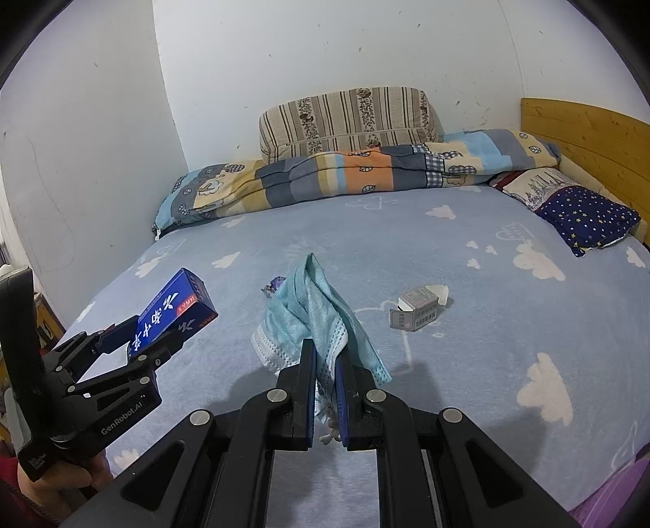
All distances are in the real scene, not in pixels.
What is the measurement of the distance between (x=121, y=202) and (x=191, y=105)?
69.1cm

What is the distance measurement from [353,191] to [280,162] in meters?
0.328

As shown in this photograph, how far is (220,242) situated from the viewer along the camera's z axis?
0.738m

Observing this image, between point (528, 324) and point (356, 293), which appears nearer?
point (528, 324)

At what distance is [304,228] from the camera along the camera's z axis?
0.678m

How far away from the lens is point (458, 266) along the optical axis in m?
0.408

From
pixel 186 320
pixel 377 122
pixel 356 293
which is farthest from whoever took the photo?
pixel 377 122

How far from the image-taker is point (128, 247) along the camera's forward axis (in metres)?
0.839

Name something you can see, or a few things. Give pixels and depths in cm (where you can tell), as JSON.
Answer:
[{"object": "wooden headboard", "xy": [589, 138]}, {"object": "folded patchwork quilt", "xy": [325, 175], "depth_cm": 82.6}, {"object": "light blue face mask", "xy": [313, 313], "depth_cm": 12.7}, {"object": "star-print pillow", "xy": [585, 219]}, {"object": "small purple wrapper", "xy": [274, 284]}, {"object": "small grey opened box", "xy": [419, 311], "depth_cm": 30.1}]

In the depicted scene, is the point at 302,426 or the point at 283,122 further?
the point at 283,122

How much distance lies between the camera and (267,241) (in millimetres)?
656

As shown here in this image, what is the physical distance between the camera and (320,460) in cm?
20.3

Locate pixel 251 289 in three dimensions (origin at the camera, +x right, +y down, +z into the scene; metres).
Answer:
(-0.136, 0.019, 0.475)

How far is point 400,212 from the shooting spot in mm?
656

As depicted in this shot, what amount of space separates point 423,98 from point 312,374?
46.31 inches

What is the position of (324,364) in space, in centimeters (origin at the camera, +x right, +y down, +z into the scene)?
(0.2, 4.0, 11.2)

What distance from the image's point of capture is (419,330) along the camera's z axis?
31.4 cm

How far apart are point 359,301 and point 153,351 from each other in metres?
0.303
